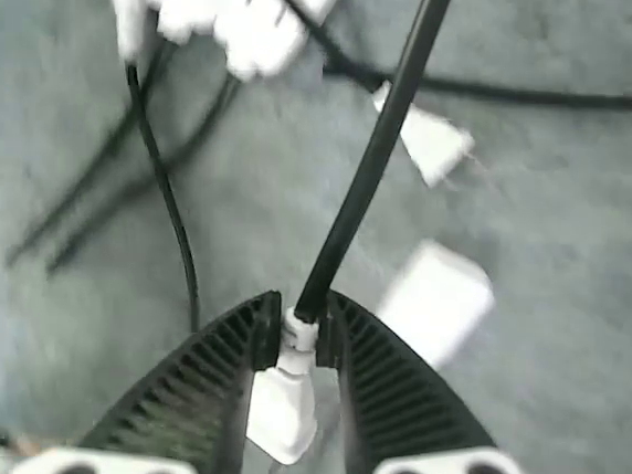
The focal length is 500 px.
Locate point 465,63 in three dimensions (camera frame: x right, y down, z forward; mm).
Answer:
(59, -68, 196)

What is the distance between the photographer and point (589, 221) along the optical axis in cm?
20.9

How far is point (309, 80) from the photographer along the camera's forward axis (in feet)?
0.70

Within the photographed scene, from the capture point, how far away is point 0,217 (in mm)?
240

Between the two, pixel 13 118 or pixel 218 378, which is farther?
pixel 13 118

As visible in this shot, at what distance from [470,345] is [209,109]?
159 mm

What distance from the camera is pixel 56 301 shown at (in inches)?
9.73

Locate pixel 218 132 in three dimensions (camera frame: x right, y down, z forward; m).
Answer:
(-0.044, -0.047, 0.224)

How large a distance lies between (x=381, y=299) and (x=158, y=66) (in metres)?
0.14

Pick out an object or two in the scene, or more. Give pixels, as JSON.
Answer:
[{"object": "held plug", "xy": [282, 403]}]

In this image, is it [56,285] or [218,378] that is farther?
[56,285]

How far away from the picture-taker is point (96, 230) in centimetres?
23.8

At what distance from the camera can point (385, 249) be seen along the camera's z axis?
0.23m

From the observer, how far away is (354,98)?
0.21m

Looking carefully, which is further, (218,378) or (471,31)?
(471,31)

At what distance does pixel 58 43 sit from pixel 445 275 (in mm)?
197

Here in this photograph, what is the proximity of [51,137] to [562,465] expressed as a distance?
0.29 m

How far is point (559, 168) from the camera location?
8.05 inches
